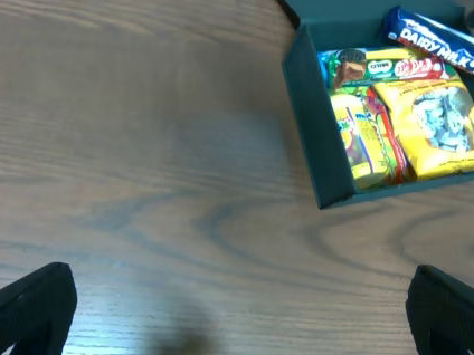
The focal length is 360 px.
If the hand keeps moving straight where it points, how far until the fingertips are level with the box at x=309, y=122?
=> 11.5 in.
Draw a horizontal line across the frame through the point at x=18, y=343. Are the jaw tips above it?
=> Yes.
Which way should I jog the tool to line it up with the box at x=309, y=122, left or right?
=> Right.
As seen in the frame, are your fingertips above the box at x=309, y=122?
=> No.
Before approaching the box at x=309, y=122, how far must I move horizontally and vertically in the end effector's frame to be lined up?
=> 3.0 in right, then 2.7 in down.
